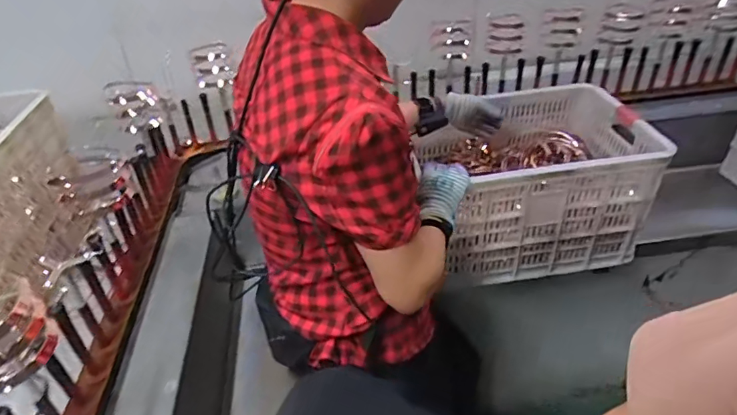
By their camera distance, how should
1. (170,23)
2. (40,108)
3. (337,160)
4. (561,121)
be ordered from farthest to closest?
(170,23), (561,121), (40,108), (337,160)

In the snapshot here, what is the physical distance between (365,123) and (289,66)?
0.12m

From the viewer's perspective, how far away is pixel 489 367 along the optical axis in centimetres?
129.5

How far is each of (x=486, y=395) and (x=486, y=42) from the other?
36.50 inches

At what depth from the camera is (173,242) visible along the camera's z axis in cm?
96.9

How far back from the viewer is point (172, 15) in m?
1.47

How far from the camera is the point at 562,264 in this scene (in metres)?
1.01

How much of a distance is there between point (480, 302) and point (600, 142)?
47.0 centimetres

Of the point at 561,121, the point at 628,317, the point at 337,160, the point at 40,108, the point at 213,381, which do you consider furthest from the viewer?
the point at 628,317

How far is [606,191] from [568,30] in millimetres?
362

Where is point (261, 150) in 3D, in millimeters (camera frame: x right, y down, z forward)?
(-133, -70, 592)

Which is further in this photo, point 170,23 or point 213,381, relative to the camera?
point 170,23

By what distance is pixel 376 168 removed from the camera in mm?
547

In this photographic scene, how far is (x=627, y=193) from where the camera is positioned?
916mm

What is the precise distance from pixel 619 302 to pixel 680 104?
50.5 centimetres

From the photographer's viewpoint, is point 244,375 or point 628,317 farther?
point 628,317

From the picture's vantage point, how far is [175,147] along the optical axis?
3.793 feet

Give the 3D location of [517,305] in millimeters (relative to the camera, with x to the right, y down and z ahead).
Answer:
(377, 248, 1209)

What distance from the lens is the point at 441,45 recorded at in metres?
1.06

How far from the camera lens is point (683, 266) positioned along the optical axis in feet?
3.71

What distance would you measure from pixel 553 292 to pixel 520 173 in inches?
18.86

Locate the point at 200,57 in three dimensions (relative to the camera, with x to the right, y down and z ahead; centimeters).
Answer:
(-39.4, -35.0, 111.6)

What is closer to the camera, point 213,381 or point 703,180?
point 213,381
